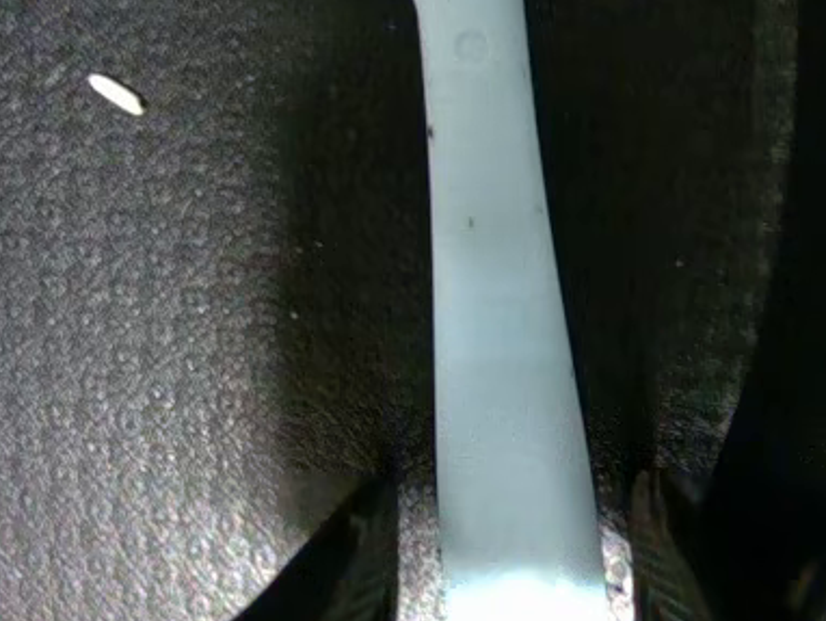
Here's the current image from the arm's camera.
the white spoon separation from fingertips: 0.2 cm
